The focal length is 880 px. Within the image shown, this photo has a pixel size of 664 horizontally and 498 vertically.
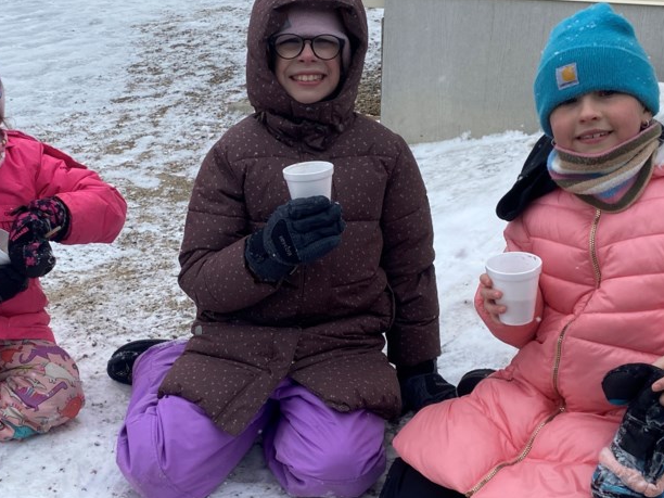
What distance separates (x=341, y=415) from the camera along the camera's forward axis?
2.66 m

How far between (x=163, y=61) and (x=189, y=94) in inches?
56.8

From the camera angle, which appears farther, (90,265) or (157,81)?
(157,81)

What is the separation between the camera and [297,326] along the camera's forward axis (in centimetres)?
276

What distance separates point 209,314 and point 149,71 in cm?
598

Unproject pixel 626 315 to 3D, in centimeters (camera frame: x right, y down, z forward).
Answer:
(74, 17, 227)

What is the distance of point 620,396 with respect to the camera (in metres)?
2.10

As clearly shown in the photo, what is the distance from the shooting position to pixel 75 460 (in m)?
2.77

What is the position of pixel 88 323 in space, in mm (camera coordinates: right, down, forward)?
(-1035, 318, 3706)

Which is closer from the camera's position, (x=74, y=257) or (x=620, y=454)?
(x=620, y=454)

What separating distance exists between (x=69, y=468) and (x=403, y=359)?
113 centimetres

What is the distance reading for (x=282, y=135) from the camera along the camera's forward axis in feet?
9.02

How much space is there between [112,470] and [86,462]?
0.10 metres

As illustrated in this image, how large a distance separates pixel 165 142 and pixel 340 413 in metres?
3.98

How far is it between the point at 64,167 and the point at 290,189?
3.63 feet

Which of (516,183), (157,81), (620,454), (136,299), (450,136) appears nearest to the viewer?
(620,454)

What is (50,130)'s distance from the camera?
668 centimetres

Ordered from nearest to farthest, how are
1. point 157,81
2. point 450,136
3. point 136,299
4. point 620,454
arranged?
point 620,454
point 136,299
point 450,136
point 157,81

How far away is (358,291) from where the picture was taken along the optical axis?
2.77 meters

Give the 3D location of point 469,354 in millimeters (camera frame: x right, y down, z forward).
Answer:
(518, 399, 3386)

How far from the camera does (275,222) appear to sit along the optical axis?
244cm

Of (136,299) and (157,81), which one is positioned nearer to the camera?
(136,299)

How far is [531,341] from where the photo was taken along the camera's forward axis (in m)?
2.52
